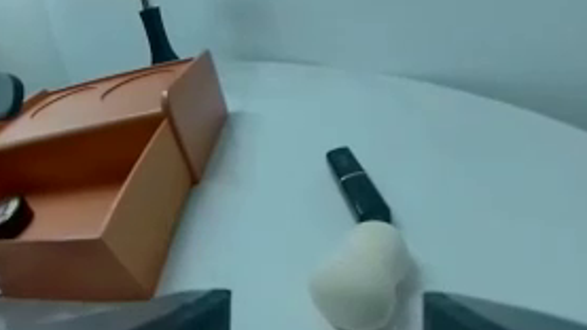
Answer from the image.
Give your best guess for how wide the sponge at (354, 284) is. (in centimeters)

3.4cm

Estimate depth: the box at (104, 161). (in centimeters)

25.0cm

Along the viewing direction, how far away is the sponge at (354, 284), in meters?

0.126m

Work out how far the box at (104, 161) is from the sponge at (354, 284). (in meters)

0.244m

